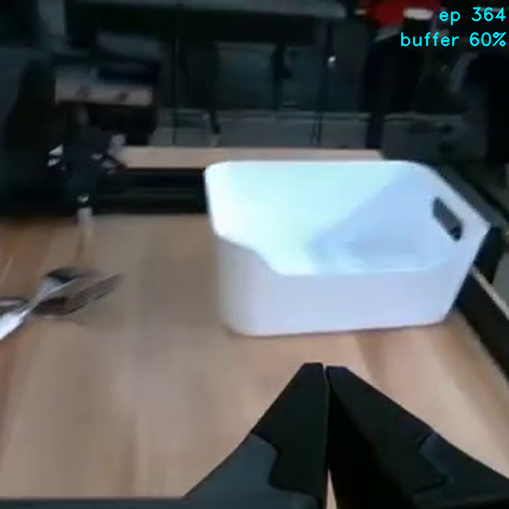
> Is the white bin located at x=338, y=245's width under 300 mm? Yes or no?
Yes.
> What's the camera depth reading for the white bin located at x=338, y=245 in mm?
482 mm.
